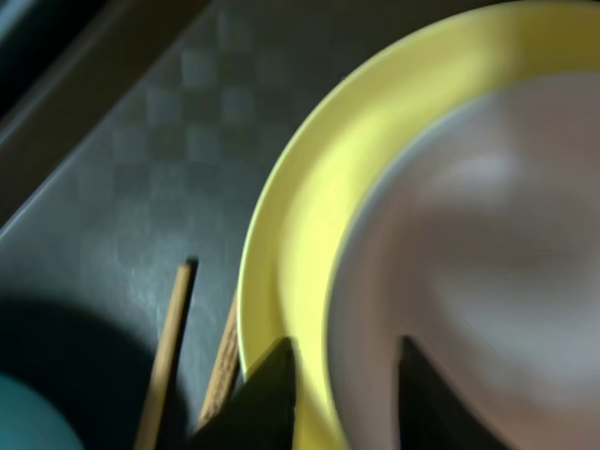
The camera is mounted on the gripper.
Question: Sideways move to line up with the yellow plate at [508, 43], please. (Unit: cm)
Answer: 4.7 centimetres to the right

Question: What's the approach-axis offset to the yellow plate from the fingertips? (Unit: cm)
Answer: 5.5 centimetres

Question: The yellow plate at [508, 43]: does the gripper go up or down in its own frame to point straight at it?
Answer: up

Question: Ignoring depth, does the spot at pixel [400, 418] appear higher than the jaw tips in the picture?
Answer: no

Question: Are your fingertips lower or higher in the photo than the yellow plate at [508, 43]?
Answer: lower

